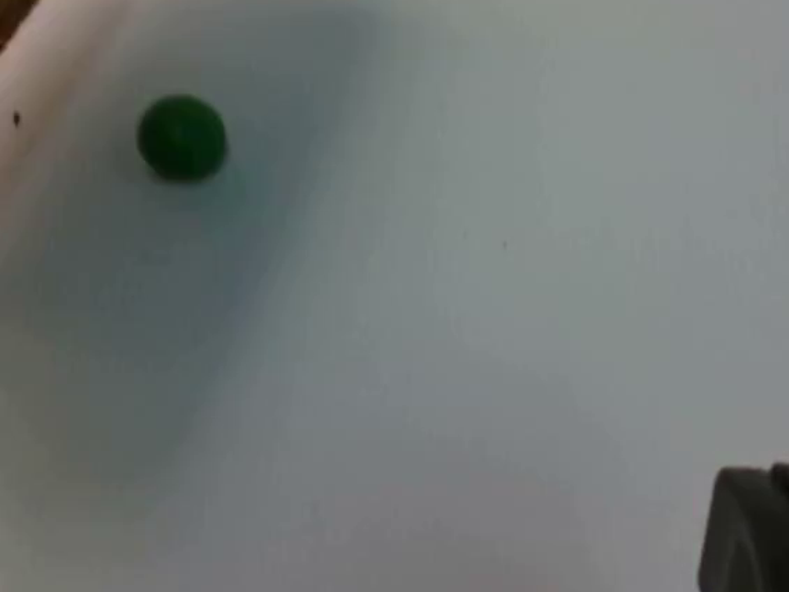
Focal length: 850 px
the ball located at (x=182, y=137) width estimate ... 43 millimeters
